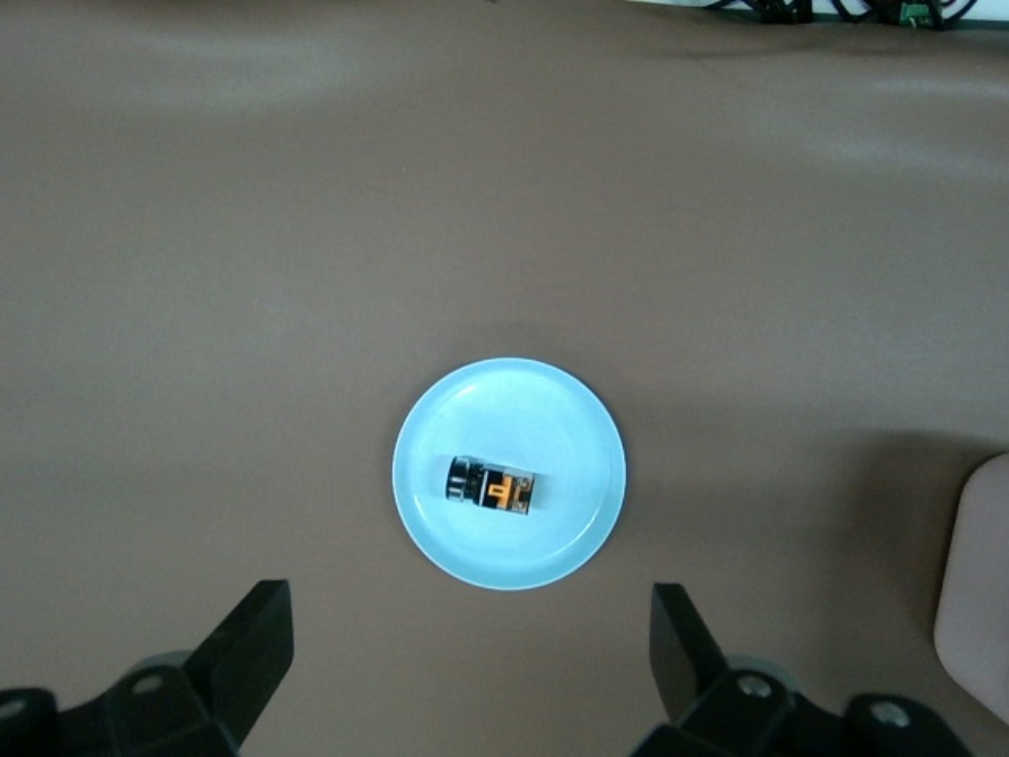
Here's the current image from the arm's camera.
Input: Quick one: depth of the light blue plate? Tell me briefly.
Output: Maybe 50.0 cm.
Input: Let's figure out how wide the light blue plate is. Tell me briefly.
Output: 18.6 cm or so.
